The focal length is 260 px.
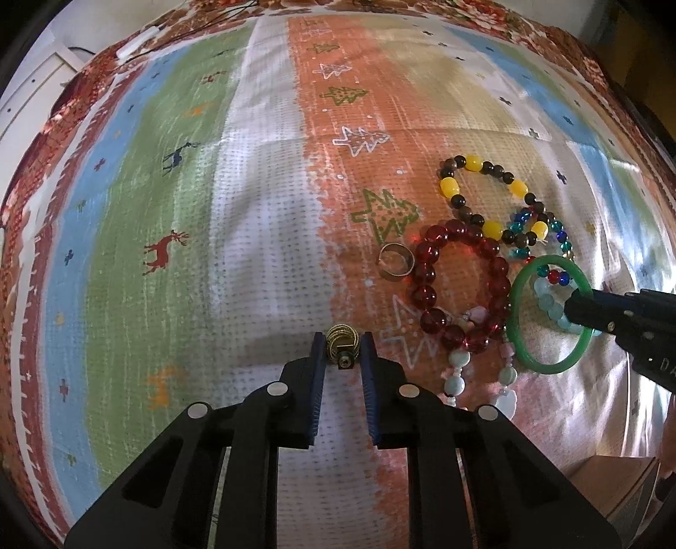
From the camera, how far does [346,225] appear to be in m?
0.144

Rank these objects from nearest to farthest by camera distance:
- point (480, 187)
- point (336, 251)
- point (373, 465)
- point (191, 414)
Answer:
1. point (191, 414)
2. point (373, 465)
3. point (336, 251)
4. point (480, 187)

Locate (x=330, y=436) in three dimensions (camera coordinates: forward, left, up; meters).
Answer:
(0.105, 0.006, -0.073)

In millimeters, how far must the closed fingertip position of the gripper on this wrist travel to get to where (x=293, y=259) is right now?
51

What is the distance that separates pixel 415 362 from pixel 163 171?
0.721 feet

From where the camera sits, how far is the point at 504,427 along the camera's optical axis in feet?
0.182

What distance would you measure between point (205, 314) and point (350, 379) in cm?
8.0

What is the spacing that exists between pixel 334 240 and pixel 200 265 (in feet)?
0.253

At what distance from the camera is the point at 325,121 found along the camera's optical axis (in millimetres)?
176

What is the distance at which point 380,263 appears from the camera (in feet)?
0.450

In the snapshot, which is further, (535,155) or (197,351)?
(535,155)

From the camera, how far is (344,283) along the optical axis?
0.432 feet

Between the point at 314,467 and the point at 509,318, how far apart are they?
0.128 m

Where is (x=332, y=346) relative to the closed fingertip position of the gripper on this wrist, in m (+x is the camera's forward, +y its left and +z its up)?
(-0.013, 0.005, 0.003)

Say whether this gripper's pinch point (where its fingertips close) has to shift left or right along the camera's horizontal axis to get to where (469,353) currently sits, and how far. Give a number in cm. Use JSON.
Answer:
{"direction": "right", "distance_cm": 6.5}

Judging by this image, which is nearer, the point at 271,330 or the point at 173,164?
the point at 271,330

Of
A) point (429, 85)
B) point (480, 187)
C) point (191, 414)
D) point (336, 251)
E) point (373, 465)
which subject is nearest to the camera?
point (191, 414)

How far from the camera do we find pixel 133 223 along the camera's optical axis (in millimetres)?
140

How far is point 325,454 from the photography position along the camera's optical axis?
0.333 feet

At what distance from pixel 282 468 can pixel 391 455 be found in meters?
0.052

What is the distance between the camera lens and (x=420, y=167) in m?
0.162

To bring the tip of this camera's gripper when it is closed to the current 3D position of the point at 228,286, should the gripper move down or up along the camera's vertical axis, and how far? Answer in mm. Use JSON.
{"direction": "up", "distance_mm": 31}

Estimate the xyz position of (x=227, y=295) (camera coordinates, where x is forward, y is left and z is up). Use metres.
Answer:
(0.125, 0.060, -0.008)

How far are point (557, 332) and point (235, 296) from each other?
7.80 inches

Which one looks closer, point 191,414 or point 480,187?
point 191,414

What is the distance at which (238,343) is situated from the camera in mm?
117

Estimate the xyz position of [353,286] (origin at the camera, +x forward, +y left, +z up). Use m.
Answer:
(0.131, -0.006, -0.004)
